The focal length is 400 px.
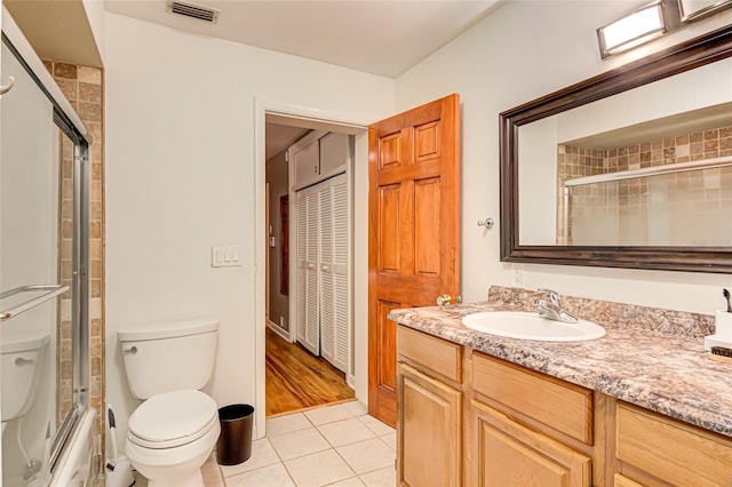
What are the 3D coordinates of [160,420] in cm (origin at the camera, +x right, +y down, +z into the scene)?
(-88, 76, 171)

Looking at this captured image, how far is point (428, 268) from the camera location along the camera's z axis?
2.28 m

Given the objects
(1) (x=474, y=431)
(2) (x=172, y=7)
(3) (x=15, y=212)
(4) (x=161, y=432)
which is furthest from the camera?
(2) (x=172, y=7)

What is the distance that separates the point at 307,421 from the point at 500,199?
6.16 feet

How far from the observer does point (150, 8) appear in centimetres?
200

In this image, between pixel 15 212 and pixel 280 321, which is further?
pixel 280 321

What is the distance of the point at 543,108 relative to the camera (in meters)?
1.76

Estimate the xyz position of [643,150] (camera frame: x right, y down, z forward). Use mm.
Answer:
(987, -332, 1410)

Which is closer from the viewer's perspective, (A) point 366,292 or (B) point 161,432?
(B) point 161,432

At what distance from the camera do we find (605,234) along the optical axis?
4.99 ft

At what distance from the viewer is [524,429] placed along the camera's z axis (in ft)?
3.74

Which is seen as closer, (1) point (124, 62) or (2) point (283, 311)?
(1) point (124, 62)

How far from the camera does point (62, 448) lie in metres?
1.43

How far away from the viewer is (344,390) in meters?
3.17

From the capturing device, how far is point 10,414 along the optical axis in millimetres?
1056

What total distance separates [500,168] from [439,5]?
866mm

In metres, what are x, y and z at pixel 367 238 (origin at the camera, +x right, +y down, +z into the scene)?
(0.01, -0.04, 2.80)

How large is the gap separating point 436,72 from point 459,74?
0.72ft

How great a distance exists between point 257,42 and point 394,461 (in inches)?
98.7

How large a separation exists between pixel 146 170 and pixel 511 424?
209cm

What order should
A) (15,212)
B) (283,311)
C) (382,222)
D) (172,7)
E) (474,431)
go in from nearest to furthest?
(15,212), (474,431), (172,7), (382,222), (283,311)

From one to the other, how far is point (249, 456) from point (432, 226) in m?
1.63

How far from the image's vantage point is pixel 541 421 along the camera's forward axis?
42.9 inches
